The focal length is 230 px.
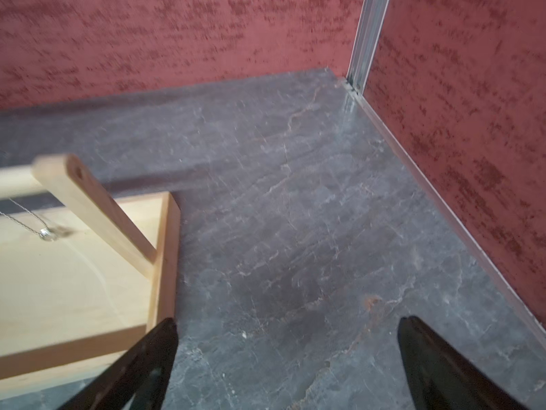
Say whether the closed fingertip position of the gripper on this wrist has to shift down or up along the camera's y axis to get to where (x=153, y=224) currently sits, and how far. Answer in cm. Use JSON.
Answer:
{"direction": "up", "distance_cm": 2.8}

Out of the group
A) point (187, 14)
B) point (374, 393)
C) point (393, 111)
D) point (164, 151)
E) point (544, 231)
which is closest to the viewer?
point (374, 393)

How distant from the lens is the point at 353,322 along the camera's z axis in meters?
0.222

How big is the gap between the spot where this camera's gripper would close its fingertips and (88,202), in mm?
144

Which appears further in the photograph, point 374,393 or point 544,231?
point 544,231

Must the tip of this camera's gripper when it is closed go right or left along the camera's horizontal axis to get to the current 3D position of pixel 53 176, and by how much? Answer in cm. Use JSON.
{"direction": "left", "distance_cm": 12.9}

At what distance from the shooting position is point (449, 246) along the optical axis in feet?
0.859

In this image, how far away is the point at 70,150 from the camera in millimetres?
363

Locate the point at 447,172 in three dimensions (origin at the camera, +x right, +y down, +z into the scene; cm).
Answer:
(27.3, -4.8, 34.0)

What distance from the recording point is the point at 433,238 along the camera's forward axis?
10.55 inches

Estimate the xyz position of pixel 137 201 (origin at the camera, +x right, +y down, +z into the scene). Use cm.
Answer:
(-14.8, -0.4, 26.5)

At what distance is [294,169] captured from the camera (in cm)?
33.4

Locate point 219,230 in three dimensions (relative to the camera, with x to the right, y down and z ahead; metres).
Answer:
(-0.063, 0.028, 0.281)

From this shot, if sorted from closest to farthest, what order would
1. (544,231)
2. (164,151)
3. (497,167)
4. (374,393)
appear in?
(374,393)
(544,231)
(497,167)
(164,151)

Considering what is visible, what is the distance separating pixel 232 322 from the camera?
0.225 metres

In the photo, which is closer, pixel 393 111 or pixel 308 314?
pixel 308 314

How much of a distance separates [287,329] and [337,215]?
13.8 centimetres

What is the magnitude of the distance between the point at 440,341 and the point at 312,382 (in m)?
0.160

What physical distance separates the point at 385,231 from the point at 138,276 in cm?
28.2

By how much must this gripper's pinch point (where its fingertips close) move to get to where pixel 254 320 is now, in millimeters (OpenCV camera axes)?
(-24, 55, 130)

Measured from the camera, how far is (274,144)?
36.5 centimetres

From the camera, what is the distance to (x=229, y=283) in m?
0.246

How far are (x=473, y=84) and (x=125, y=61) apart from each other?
0.545 meters

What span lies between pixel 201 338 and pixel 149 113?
1.164ft

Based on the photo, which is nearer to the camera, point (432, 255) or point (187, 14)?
point (432, 255)

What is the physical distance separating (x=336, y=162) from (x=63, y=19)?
0.456 metres

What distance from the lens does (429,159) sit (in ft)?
1.213
